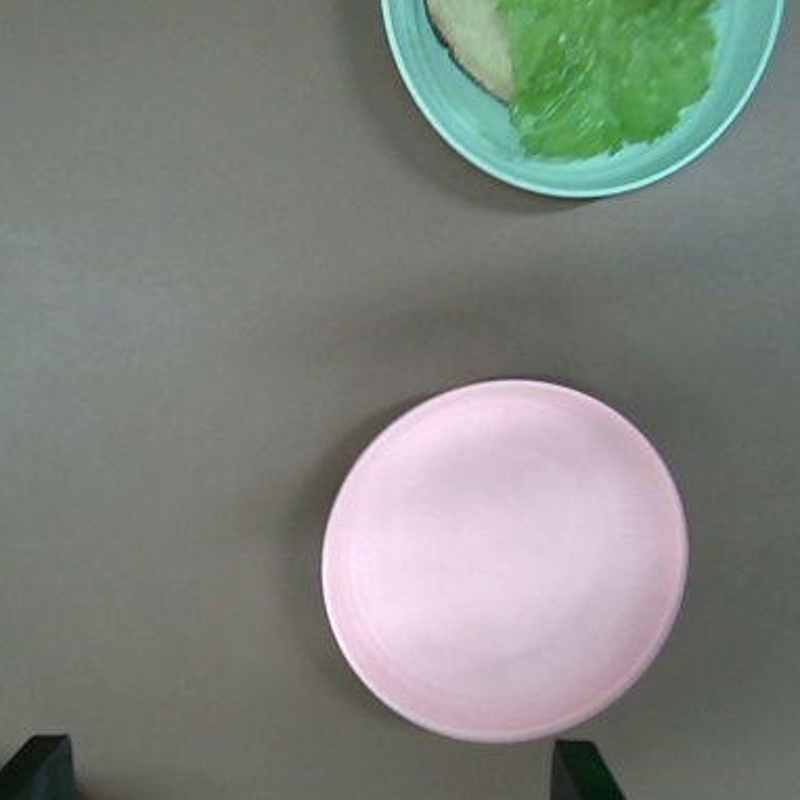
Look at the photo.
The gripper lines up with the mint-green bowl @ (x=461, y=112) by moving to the right.
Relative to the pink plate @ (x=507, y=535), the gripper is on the left.
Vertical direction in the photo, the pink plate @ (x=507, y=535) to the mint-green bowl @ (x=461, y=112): up.
